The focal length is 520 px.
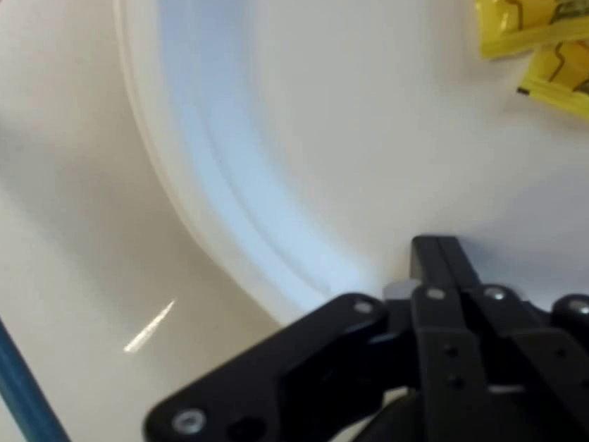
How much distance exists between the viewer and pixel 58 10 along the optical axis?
0.517 feet

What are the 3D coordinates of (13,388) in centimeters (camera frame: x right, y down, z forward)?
(-7.5, 4.5, 14.7)

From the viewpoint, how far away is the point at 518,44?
0.447 ft

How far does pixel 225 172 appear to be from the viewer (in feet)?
0.52

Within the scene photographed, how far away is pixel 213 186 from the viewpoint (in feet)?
0.52

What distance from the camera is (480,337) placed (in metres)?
0.12

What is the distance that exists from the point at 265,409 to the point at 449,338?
0.124ft

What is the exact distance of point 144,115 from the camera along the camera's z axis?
0.499 feet

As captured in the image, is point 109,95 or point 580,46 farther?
point 109,95

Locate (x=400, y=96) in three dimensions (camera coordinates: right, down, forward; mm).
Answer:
(32, -37, 151)

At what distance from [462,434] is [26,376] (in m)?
0.12

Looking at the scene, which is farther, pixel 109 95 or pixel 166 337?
pixel 166 337

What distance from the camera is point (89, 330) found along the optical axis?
199 millimetres

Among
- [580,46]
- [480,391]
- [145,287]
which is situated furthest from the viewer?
[145,287]

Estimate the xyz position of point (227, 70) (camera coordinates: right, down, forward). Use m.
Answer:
(-0.019, -0.044, 0.152)

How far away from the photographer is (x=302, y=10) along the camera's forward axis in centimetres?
14.5

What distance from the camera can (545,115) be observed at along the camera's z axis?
0.15m

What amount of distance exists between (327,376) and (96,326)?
0.394 feet

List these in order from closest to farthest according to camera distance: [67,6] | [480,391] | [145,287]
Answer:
[480,391] → [67,6] → [145,287]

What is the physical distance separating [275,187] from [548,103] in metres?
0.09

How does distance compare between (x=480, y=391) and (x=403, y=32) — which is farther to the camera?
(x=403, y=32)

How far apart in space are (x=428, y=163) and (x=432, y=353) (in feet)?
0.25

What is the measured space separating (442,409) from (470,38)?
0.11 m
